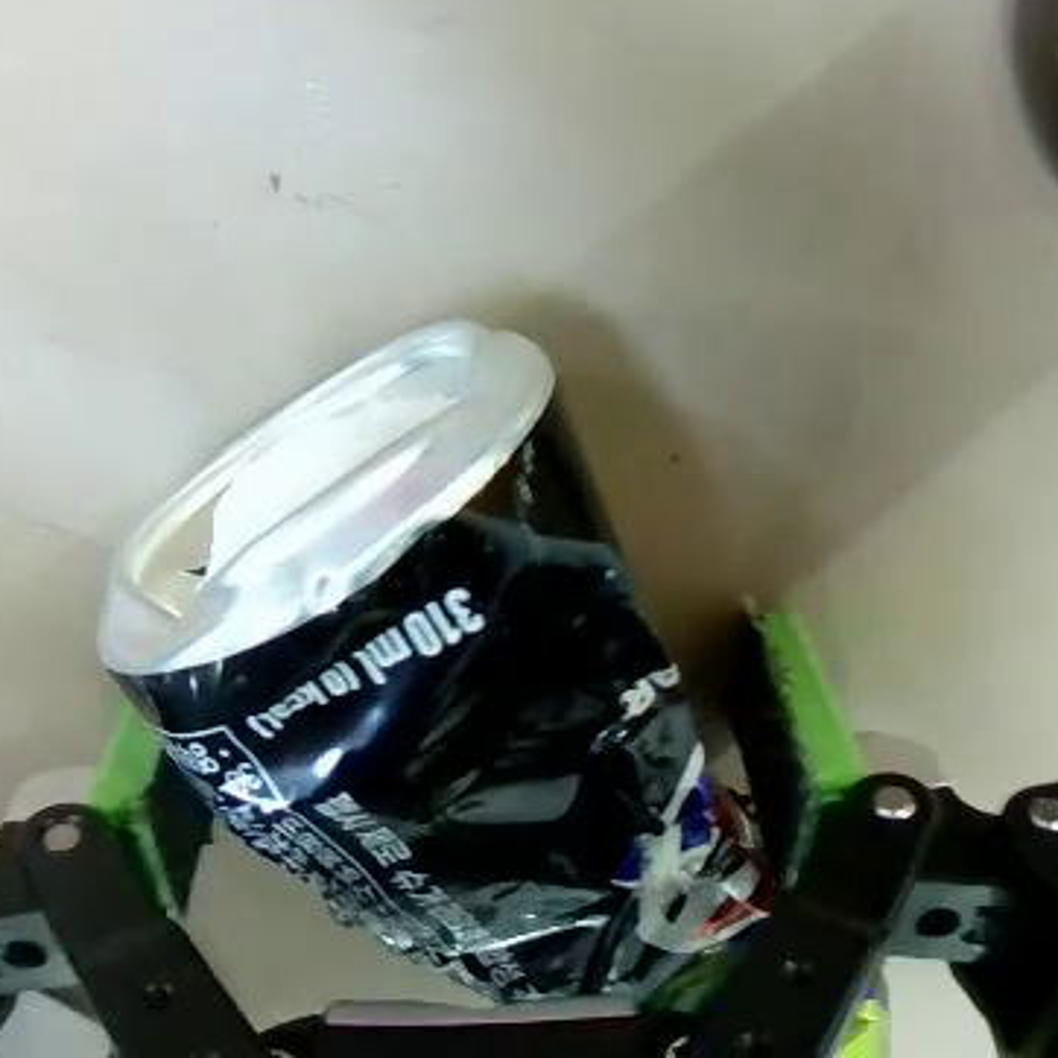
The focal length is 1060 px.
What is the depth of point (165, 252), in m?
0.13
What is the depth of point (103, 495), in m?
0.14
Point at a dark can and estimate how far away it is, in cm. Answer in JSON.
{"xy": [378, 635], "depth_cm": 9.4}
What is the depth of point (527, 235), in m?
0.13
